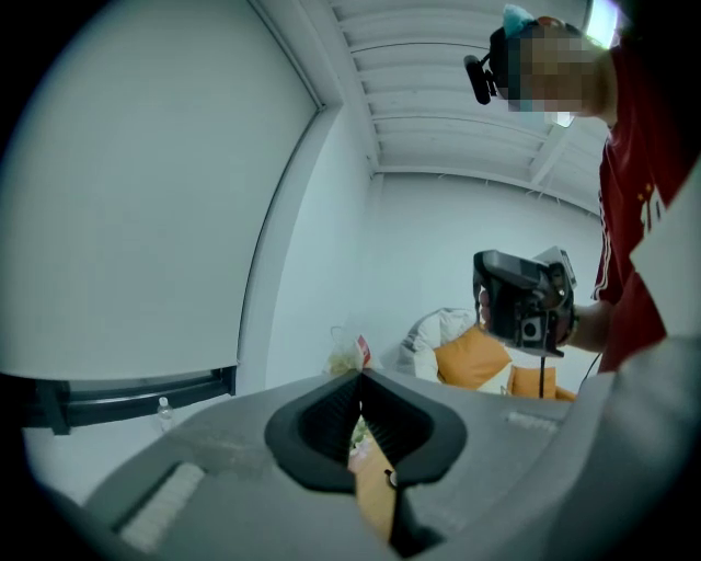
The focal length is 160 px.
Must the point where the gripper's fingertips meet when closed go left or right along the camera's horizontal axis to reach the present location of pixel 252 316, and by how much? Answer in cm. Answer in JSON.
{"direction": "left", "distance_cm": 52.6}

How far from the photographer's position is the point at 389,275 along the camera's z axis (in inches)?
64.28

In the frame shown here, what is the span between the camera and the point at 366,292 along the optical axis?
5.462 ft

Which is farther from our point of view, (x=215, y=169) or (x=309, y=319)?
(x=309, y=319)

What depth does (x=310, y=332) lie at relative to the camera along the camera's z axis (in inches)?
40.09

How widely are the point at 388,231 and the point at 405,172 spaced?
868mm

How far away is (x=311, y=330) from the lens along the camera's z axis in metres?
1.029

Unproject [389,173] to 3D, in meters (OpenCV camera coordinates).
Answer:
(0.447, -1.366, 1.841)

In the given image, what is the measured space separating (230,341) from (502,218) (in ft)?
8.343

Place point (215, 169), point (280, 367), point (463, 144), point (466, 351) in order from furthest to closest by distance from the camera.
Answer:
point (463, 144)
point (466, 351)
point (280, 367)
point (215, 169)

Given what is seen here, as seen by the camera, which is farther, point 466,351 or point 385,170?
point 385,170

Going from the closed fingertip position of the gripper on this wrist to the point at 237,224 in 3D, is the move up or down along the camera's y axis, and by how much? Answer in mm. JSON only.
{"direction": "up", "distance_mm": 332}

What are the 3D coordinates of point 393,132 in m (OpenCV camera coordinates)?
(0.423, -1.597, 1.374)

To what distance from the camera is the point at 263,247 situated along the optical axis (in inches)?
32.12

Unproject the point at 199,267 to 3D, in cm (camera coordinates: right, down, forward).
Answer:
(-63.8, -5.8, 53.7)

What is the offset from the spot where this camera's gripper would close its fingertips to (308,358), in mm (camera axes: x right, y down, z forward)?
(-311, 460, 910)

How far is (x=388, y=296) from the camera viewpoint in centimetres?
160.0

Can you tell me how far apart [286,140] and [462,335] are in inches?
70.55

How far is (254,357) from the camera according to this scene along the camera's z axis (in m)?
0.715

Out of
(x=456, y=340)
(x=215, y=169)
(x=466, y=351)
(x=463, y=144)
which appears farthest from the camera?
(x=463, y=144)

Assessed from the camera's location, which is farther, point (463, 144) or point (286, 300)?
point (463, 144)

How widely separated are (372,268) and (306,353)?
104.5 cm

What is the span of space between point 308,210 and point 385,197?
4.185 ft

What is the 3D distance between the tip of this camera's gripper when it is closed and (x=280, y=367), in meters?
0.875

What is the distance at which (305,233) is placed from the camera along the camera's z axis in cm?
86.5

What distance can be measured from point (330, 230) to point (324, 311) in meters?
0.577

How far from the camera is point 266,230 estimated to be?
0.830 meters
